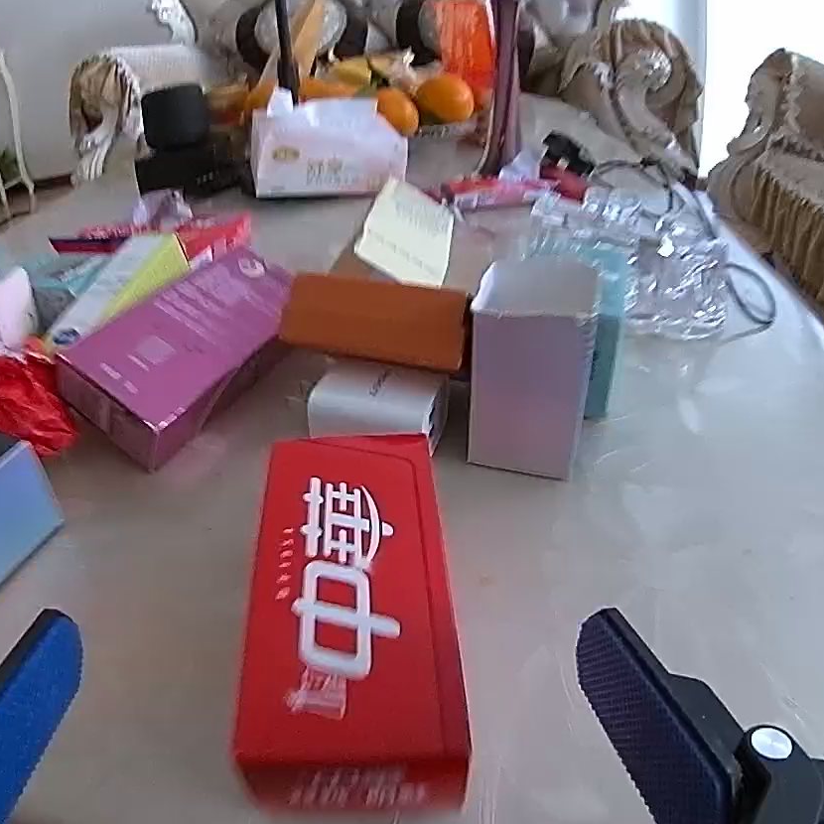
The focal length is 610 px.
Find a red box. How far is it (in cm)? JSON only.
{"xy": [352, 691], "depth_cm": 11.2}
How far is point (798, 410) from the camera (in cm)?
22.6
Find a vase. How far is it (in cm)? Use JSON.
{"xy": [501, 144], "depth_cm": 51.0}
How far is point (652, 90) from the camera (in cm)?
111.3
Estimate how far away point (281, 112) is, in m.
0.47
